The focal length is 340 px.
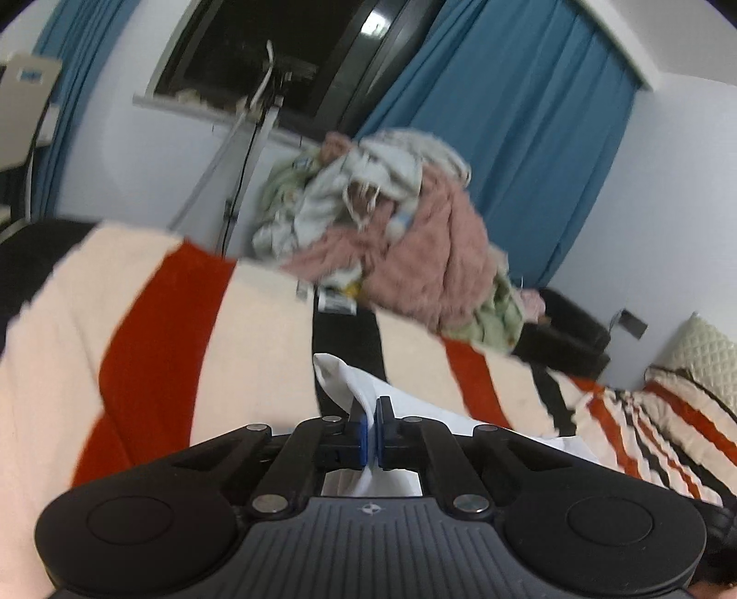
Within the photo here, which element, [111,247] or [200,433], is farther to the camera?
[111,247]

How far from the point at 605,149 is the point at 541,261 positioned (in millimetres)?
892

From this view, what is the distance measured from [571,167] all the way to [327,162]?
147.5 centimetres

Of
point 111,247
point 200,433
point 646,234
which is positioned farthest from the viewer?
point 646,234

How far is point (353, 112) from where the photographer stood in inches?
55.53

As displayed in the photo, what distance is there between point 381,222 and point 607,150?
67.85 inches

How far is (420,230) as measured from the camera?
0.992 metres

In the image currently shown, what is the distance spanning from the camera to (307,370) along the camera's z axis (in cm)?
33.3

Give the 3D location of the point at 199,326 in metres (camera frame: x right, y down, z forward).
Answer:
(-0.165, 0.006, 0.297)

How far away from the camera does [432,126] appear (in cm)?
135.5

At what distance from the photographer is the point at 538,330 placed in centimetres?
118.5

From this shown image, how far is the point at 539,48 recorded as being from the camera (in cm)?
119.8

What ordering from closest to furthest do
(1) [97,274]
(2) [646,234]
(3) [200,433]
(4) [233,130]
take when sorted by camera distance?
1. (3) [200,433]
2. (1) [97,274]
3. (4) [233,130]
4. (2) [646,234]

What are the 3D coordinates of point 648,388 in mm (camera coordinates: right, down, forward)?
(1138, 280, 1058)

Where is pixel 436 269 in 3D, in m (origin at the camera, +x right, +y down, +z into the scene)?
(0.192, -0.155, 1.018)

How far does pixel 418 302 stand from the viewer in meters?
1.000

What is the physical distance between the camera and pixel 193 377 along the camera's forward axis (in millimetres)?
249

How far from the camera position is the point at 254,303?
37.4 centimetres

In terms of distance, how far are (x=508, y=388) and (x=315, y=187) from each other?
2.803 ft

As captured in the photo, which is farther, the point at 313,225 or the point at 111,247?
the point at 313,225

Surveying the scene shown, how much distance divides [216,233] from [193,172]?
303 millimetres

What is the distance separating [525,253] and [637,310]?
74.5cm
